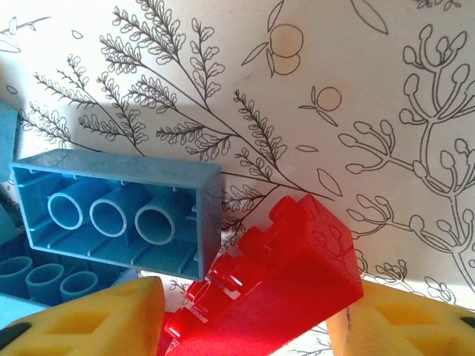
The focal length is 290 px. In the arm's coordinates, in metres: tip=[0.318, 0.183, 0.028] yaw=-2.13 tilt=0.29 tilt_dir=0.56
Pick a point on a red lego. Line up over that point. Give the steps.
Red lego: pixel (294, 274)
Spot straight below the gripper: (243, 288)
Error right in the image: about 0.017 m
Error up in the image: about 0.020 m
Image right, in the arm's axes = (cos(yaw), sin(yaw)) = (cos(-2.13), sin(-2.13)) = (-0.531, -0.848)
Image up, in the arm's axes = (-sin(yaw), cos(yaw)) = (0.848, -0.531)
Move = error right * image right + error up * image up = 0.017 * (-0.531, -0.848) + 0.020 * (0.848, -0.531) = (0.008, -0.025) m
Goal = tip + move = (0.318, 0.183) + (0.008, -0.025) = (0.326, 0.158) m
Distance to move = sqrt(0.008^2 + (-0.025)^2) = 0.026 m
Lined up already (within 0.02 m)? 0.026 >= 0.02, so no
